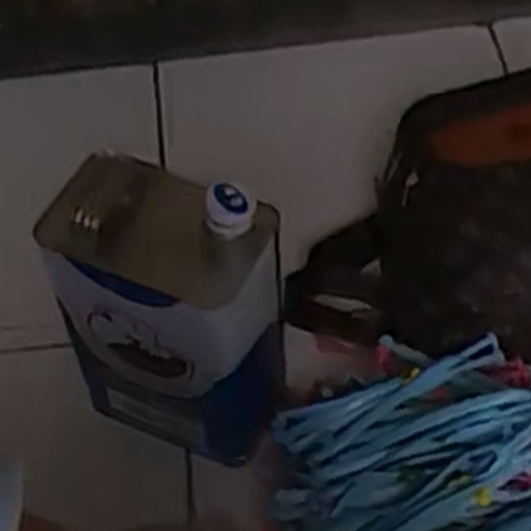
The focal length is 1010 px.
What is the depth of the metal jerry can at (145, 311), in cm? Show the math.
Edges: (161, 167), (161, 440)
True span: about 22.7 cm
Apparent span = 440 - 167 = 273 px
Depth = focal length * true span / apparent span = 1010 * 22.7 / 273 = 84.0 cm
